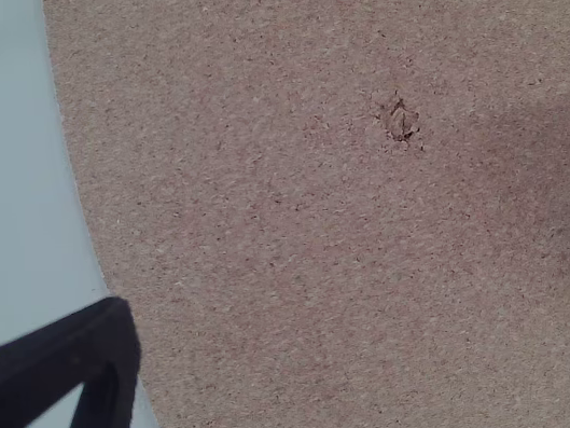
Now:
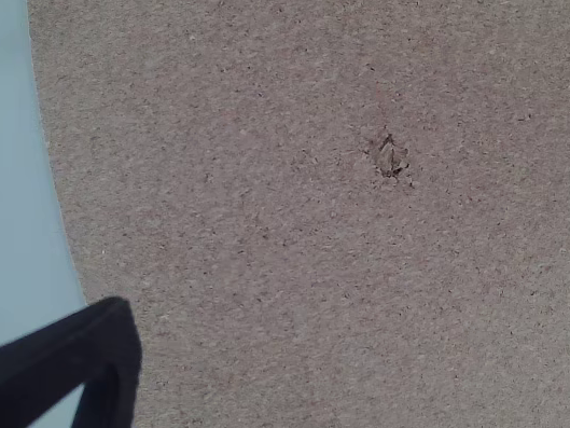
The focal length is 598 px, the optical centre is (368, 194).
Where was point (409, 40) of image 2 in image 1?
[420, 7]
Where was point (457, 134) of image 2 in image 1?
[467, 98]
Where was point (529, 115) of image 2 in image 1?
[539, 80]
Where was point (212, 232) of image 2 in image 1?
[225, 198]
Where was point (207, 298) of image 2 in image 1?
[221, 263]
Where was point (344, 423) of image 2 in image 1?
[356, 386]
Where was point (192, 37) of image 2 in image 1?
[205, 8]
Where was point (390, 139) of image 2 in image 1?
[401, 104]
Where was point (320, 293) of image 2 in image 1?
[332, 257]
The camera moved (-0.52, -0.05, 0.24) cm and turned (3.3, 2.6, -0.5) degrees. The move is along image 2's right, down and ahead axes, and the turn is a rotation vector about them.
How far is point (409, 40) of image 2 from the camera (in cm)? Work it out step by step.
Match in image 1: (420, 7)
Lens distortion: too large to triangulate
Depth ≈ 20.4 cm
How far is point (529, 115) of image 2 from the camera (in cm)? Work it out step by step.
Match in image 1: (539, 80)
Lens distortion: too large to triangulate
Depth ≈ 20.9 cm
